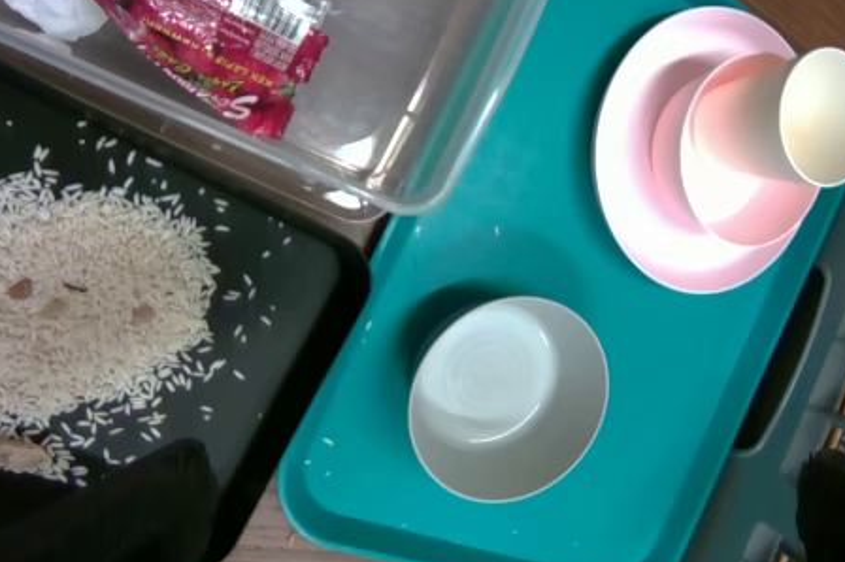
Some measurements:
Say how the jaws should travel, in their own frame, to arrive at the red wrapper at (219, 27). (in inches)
Left by 4.8 inches / up by 1.8 inches / forward by 8.0 inches.

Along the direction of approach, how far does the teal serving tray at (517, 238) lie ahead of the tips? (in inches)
10.8 inches.

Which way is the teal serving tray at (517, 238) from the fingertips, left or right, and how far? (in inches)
Right by 0.2 inches.

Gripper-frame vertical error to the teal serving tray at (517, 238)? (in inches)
Down by 3.3 inches.

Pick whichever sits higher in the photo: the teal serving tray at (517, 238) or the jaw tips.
The teal serving tray at (517, 238).

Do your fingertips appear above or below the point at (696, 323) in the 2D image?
Below.

